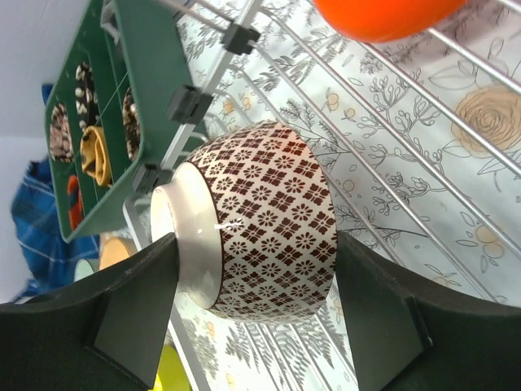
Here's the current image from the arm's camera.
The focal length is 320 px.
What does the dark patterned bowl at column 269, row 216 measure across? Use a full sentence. To fit around the dark patterned bowl at column 269, row 216, the fingers should spread 7.2 centimeters.
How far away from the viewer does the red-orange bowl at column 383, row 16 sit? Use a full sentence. From where the picture was taken, the red-orange bowl at column 383, row 16 is about 16.0 centimeters away.
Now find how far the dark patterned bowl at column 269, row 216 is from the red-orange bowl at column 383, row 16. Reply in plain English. Straight-line distance, the red-orange bowl at column 383, row 16 to the dark patterned bowl at column 269, row 216: 11.8 centimeters.
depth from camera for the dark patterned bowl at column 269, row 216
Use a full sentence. Relative to the camera, the dark patterned bowl at column 269, row 216 sits at a depth of 13.4 centimeters.
